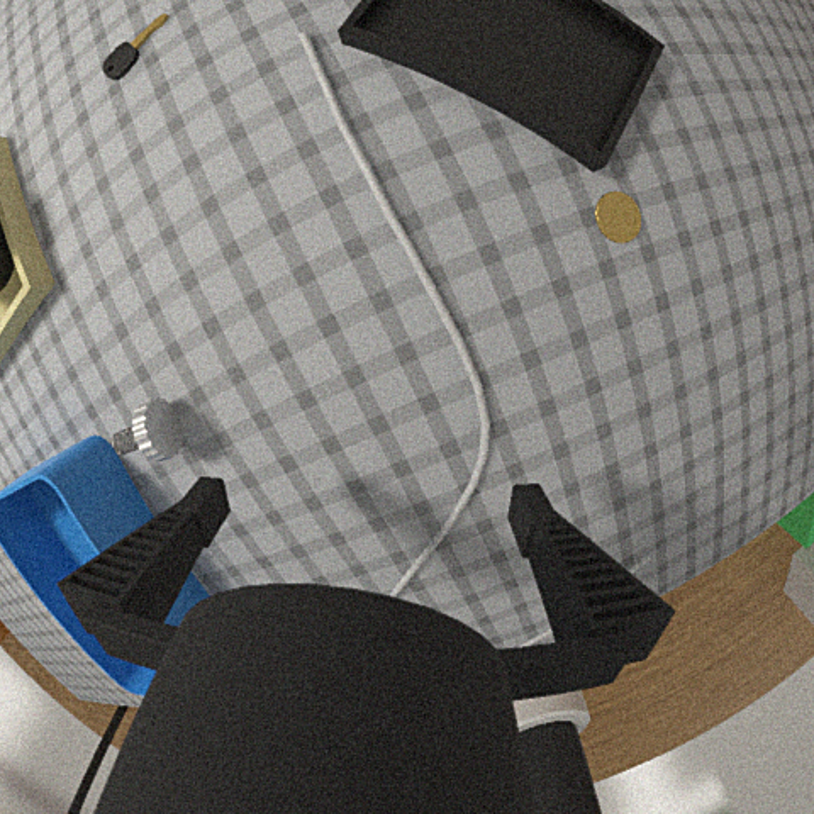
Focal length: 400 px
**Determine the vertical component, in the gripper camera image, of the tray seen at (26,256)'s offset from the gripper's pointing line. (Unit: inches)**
4.1 inches up

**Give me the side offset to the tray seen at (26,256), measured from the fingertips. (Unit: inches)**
7.2 inches left

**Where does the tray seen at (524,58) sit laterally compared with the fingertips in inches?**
2.5 inches right

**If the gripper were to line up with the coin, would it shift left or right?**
right

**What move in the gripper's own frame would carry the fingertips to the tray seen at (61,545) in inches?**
9.2 inches left; 3.5 inches down; 1.7 inches forward

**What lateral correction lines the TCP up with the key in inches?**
4.8 inches left

